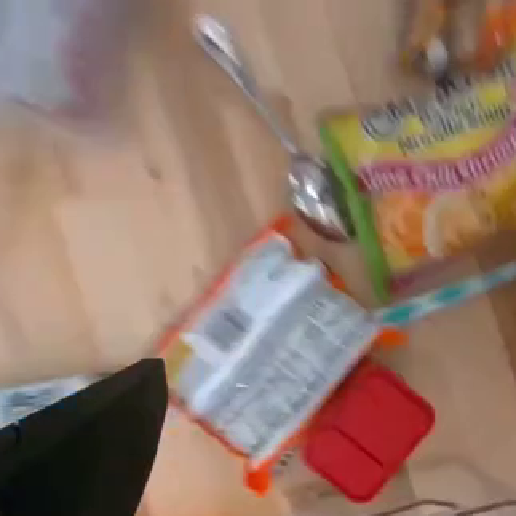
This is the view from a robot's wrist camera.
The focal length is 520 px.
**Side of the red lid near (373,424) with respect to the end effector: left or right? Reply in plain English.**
To line up with the red lid near (373,424), the gripper must shift right.

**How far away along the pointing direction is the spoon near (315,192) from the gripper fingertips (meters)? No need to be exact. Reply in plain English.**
Along where the gripper points, the separation between its tips and the spoon near (315,192) is 0.25 meters.

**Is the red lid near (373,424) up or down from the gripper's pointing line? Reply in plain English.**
In gripper coordinates, pointing straight at the red lid near (373,424) requires the gripper to move down.

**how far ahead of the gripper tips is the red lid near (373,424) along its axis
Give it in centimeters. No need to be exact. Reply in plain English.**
The forward distance from the fingertips along the gripper's pointing direction to the red lid near (373,424) is 14 centimeters.

